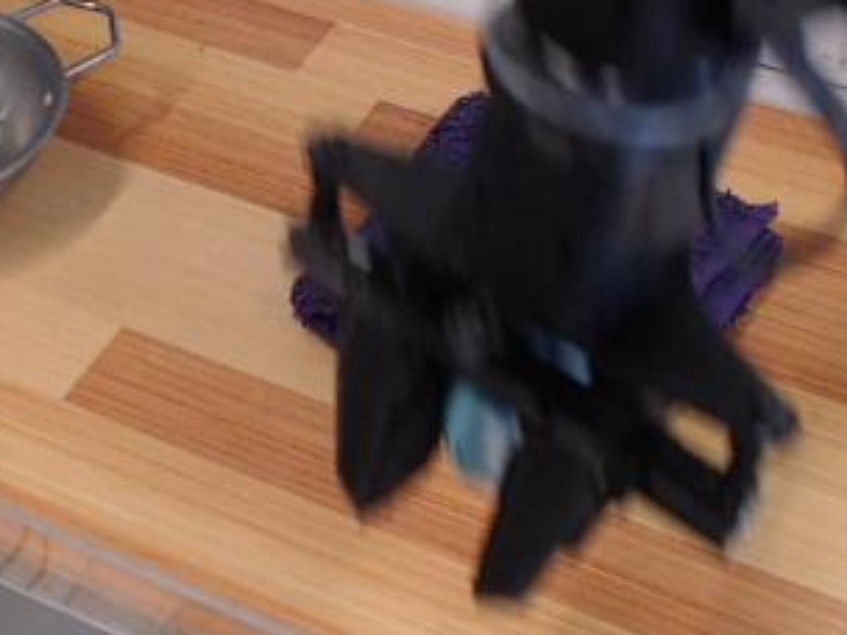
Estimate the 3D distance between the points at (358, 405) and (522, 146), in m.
0.07
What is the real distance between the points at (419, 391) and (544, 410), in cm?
3.7
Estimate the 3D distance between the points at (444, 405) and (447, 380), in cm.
0.8
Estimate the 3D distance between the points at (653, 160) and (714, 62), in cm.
1.8
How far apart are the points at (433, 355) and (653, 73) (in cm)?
8.2
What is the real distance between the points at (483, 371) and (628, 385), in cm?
2.9
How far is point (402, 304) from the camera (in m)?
0.31
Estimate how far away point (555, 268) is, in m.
0.28
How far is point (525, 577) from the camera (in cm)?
31.3
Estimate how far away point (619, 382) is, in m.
0.29
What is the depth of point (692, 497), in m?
0.29
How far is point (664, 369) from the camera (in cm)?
28.2
